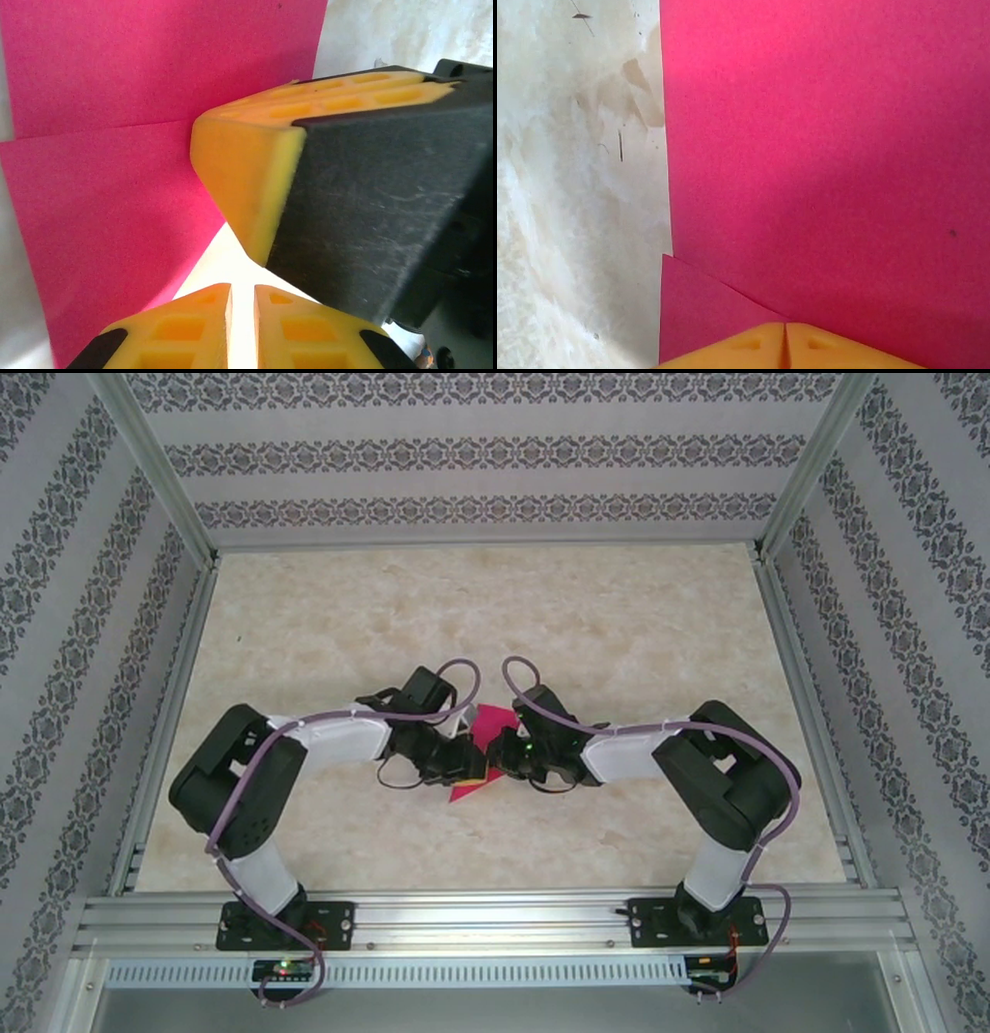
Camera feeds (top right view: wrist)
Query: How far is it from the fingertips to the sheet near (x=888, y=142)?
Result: 5.2 centimeters
